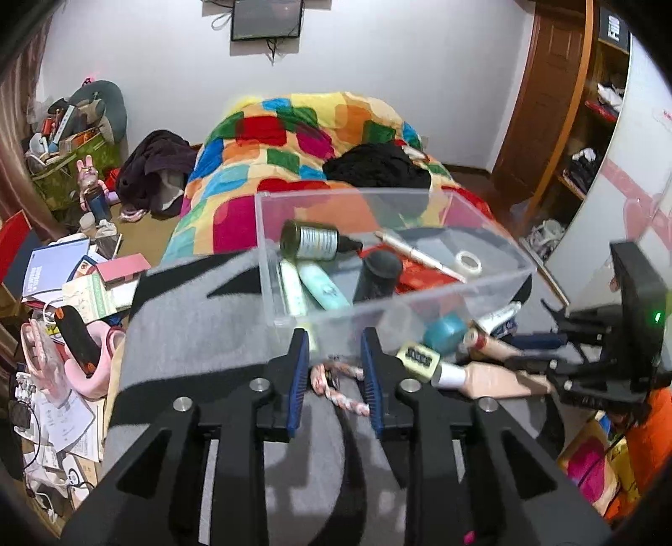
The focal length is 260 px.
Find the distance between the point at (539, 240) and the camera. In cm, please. 121.9 cm
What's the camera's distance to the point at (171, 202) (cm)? 73.0 cm
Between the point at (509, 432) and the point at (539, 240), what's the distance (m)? 1.694 m
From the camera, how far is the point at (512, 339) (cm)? 20.7 cm
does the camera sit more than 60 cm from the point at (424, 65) Yes
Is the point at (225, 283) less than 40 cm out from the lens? Yes
